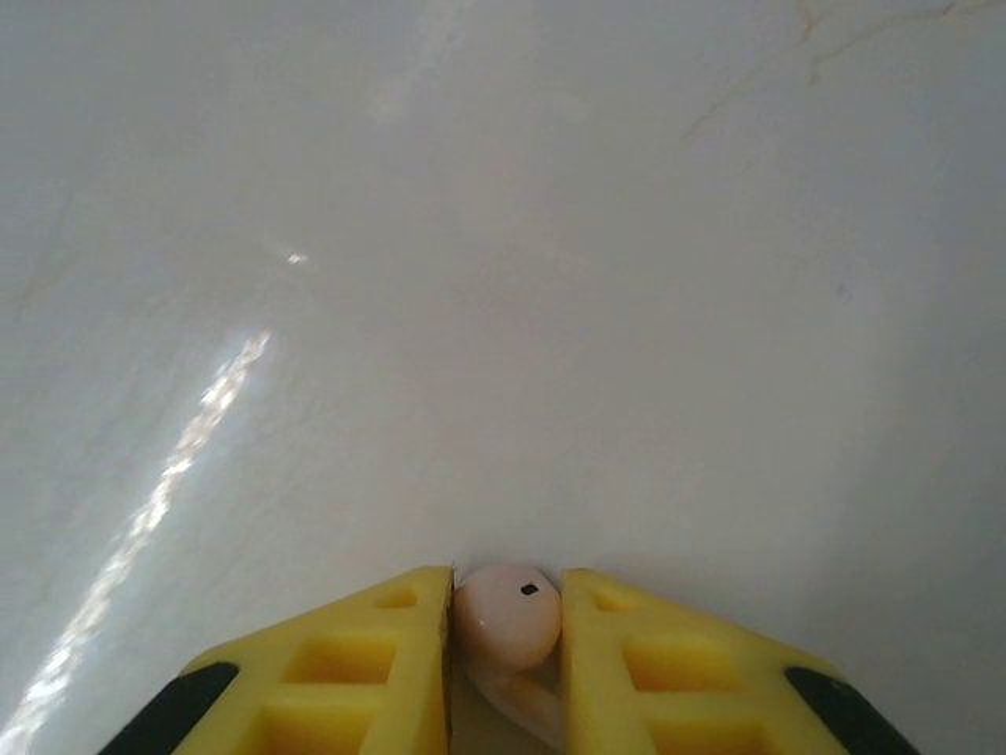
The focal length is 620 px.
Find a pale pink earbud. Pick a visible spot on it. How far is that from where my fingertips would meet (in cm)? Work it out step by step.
Where the fingertips would meet: at (508, 598), depth ~ 9.4 cm
Pale pink earbud: at (508, 606), depth ~ 8.3 cm
Forward = object depth - fingertip depth = 8.3 - 9.4 = -1.1 cm
Right of the fingertips ~ 0.0 cm
Down from the fingertips ~ -0.3 cm
Straight-line distance = sqrt(forward**2 + right**2 + down**2) = sqrt((-1.1)**2 + 0.0**2 + (-0.3)**2) = 1.1 cm
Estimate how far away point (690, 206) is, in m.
0.110
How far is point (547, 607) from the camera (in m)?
0.084
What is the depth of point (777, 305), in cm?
10.5
